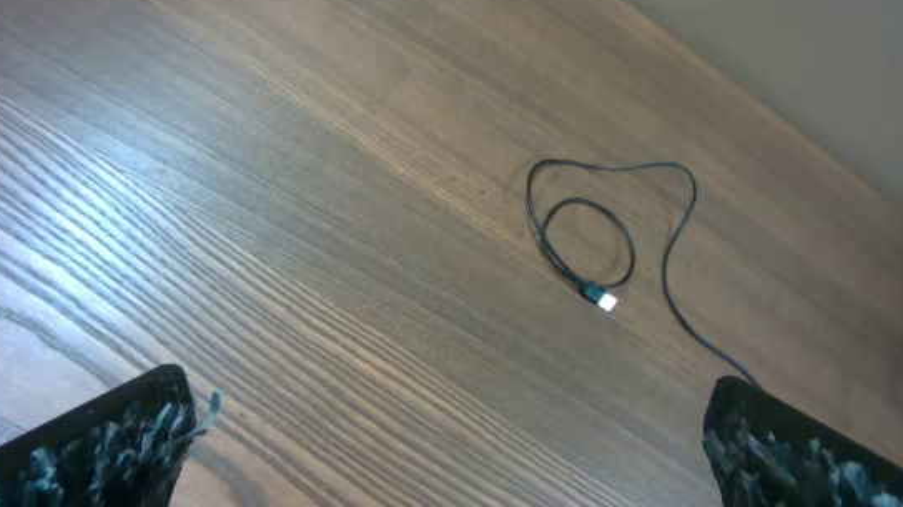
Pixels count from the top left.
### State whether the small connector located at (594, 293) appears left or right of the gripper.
Right

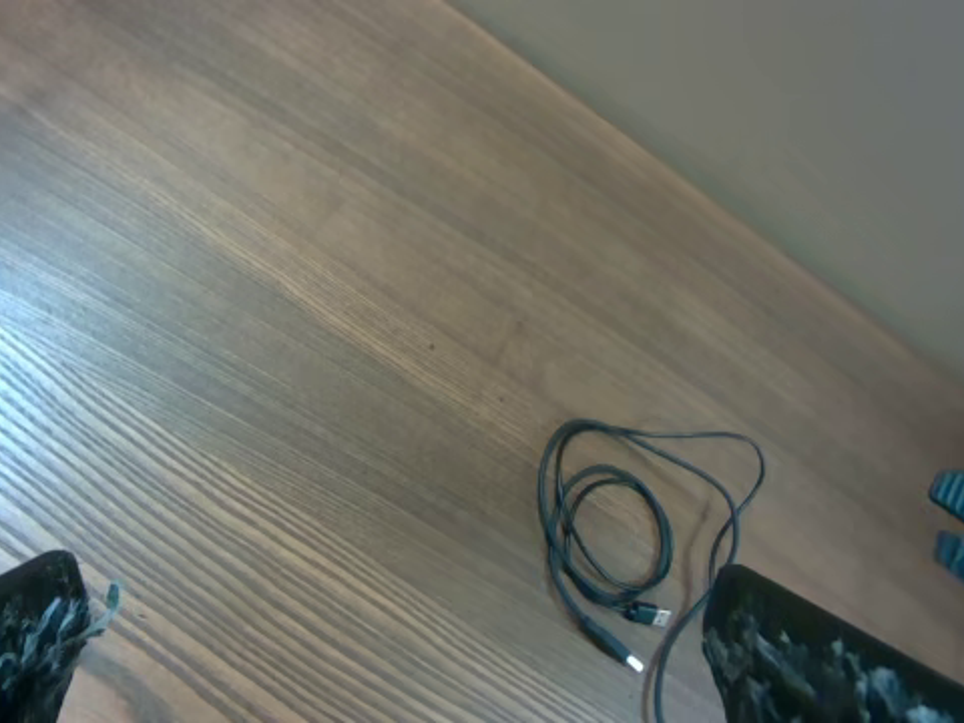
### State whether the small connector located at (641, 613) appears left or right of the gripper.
Right

